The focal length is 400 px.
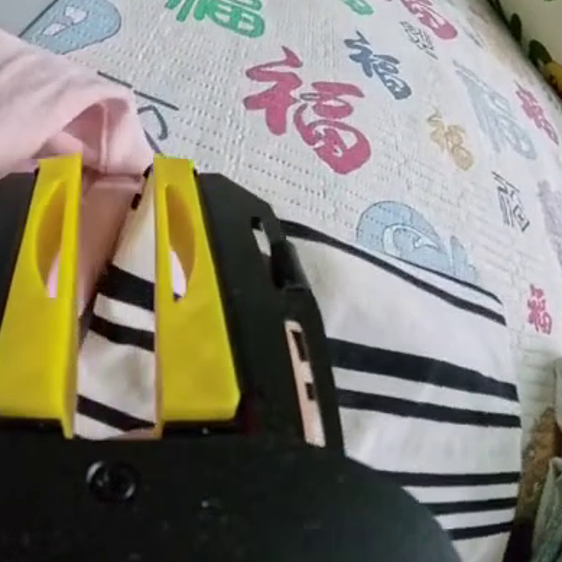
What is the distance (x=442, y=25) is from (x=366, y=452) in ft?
2.174

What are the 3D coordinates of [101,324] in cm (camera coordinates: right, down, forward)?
(-7.7, 2.2, 16.9)

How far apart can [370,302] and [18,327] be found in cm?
18.5

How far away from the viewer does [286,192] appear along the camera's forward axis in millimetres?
268

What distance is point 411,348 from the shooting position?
0.233 metres

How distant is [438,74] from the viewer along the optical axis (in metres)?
0.476

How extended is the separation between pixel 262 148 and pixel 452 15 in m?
0.659

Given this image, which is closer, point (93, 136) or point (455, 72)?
point (93, 136)

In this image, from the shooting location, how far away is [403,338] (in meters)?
0.231

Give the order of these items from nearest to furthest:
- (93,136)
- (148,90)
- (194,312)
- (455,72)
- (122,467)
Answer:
(122,467)
(194,312)
(93,136)
(148,90)
(455,72)

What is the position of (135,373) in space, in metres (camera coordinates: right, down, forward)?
(-0.061, 0.043, 0.174)

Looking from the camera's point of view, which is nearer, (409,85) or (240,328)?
(240,328)

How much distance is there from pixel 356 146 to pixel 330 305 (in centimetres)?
16.6

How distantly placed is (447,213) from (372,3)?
1.075 ft

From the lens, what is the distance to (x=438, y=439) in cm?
23.5

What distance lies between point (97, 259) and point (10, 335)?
119 mm

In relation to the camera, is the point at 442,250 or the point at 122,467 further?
the point at 442,250

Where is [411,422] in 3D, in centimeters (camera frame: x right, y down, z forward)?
(7.5, 7.8, 22.7)

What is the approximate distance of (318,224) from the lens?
0.272 metres

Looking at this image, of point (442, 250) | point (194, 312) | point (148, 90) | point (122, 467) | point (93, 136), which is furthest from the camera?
point (442, 250)

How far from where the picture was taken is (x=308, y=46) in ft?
1.157

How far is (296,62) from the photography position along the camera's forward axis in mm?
332

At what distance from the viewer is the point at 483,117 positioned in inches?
19.48
